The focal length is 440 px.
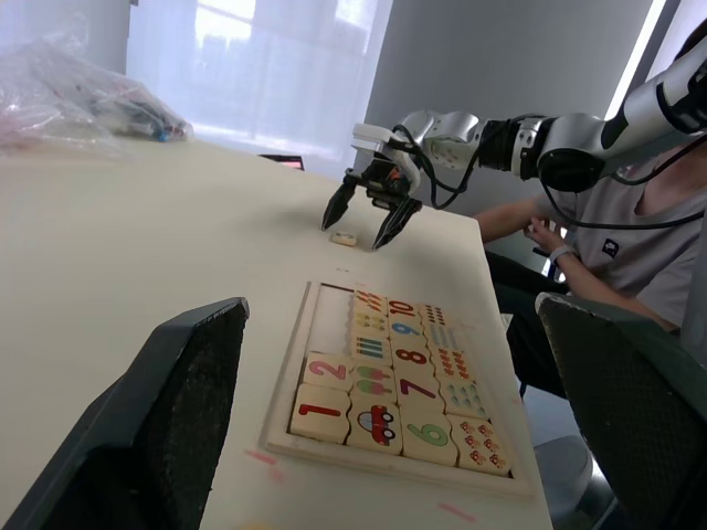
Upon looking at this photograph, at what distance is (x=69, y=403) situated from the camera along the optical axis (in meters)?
0.182

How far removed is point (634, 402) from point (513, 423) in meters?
0.203

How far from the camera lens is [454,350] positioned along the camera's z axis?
12.28 inches

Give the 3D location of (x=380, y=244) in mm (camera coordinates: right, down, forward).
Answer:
(30, -24, 507)

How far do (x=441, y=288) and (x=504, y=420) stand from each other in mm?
193

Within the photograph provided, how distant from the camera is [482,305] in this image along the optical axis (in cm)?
42.1

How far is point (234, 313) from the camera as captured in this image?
0.091 meters

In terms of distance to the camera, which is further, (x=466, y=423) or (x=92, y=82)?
(x=92, y=82)

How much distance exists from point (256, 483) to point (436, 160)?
1.409 ft

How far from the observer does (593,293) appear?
0.931 metres

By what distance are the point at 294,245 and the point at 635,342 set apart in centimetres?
38.8

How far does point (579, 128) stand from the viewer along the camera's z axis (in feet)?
1.410

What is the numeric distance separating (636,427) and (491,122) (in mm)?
480

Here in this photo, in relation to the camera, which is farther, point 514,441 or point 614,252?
point 614,252

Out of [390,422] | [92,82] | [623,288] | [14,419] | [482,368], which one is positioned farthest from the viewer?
[623,288]

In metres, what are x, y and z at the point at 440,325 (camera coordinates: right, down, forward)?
(0.068, 0.048, 0.346)

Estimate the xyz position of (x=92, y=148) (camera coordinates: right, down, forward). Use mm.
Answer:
(-333, -148, 543)

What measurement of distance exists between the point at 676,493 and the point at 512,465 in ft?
0.561

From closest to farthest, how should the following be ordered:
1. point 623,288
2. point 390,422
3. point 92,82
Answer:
point 390,422 → point 92,82 → point 623,288

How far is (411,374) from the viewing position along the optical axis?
266 millimetres

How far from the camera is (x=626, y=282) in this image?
2.972 ft

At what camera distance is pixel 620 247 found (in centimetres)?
90.6

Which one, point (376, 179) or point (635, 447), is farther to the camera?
point (376, 179)
